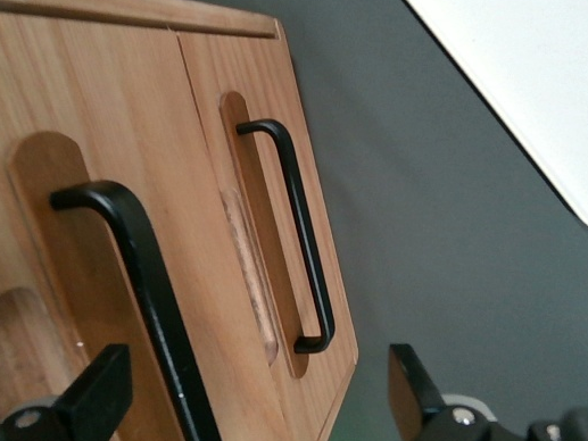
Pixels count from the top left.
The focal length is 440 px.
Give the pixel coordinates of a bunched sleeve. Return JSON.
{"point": null}

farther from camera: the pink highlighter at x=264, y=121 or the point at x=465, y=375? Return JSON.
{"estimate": null}

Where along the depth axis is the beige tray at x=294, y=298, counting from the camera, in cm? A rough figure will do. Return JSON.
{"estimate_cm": null}

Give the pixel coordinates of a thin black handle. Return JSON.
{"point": [305, 234]}

